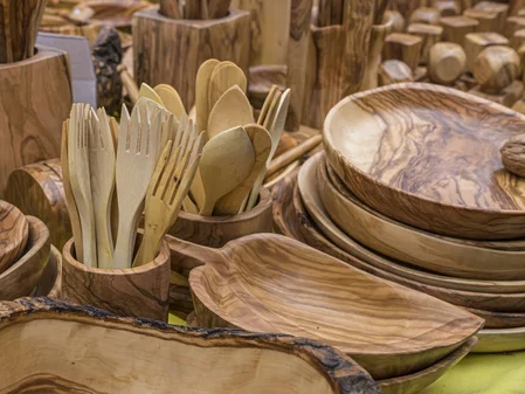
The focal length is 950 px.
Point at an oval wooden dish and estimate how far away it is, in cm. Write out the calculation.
Position in the image: (325, 304)
Endpoints: (194, 269), (463, 341)
Size in the image = sqrt((463 - 194)^2 + (341 - 269)^2) = 278 px
Physical size ≈ 20.7 cm
Distance = focal length * physical size / size in the image = 950 * 20.7 / 278 = 70.7 cm
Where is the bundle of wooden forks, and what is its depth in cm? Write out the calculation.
Position in the image: (125, 179)
Endpoints: (101, 267), (149, 99)
Size in the image = sqrt((149 - 101)^2 + (267 - 99)^2) = 175 px
Physical size ≈ 12.2 cm
Distance = focal length * physical size / size in the image = 950 * 12.2 / 175 = 66.2 cm
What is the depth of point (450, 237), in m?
0.70
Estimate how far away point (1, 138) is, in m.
0.85
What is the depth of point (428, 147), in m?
0.84
